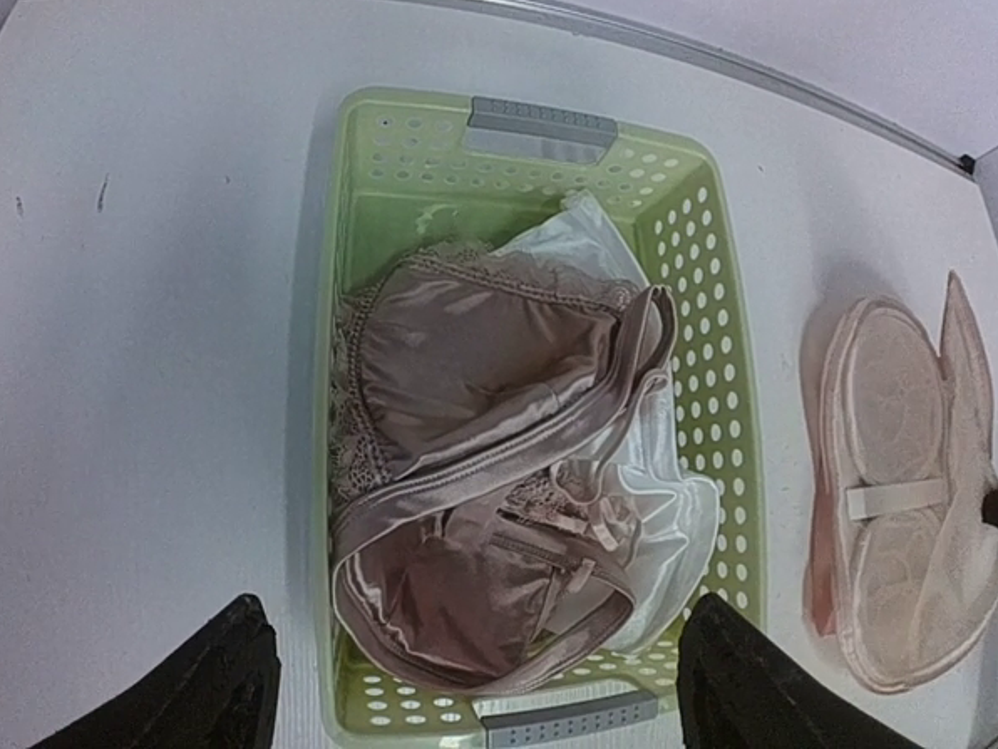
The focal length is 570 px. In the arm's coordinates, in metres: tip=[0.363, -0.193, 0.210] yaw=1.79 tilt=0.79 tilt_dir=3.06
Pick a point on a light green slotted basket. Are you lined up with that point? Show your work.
Light green slotted basket: at (416, 183)
Spot straight below the gripper: (384, 561)
Error right in the picture ≈ 0.013 m
Error up in the picture ≈ 0.200 m
Picture right, in the arm's axes = (cos(yaw), sin(yaw)) = (cos(1.79), sin(1.79)) = (-0.217, 0.976)
Picture up, in the arm's axes = (-sin(yaw), cos(yaw)) = (-0.976, -0.217)
Move = error right · picture right + error up · picture up = 0.013 · (-0.217, 0.976) + 0.200 · (-0.976, -0.217) = (-0.198, -0.031) m
New position = tip + move = (0.363, -0.193) + (-0.198, -0.031) = (0.165, -0.224) m
Distance to move = √((-0.198)² + (-0.031)²) = 0.200 m
Lined up (within 0.02 m)? 0.200 ≥ 0.02, so no
